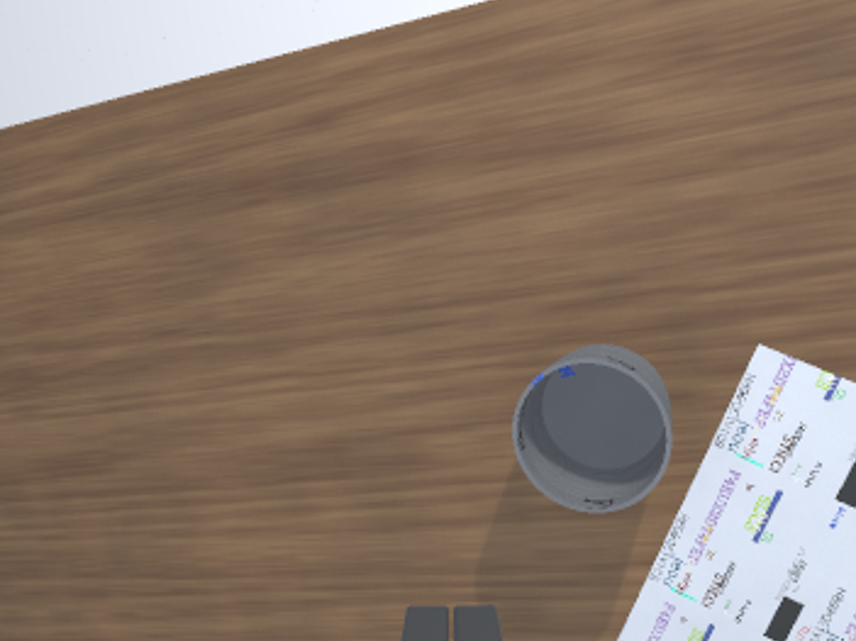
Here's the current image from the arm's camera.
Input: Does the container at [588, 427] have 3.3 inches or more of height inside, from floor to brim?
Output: No
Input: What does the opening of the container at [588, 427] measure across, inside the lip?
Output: 2.0 inches
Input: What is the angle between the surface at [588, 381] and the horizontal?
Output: 0 deg
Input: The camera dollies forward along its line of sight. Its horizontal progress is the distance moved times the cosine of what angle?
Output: 70 deg
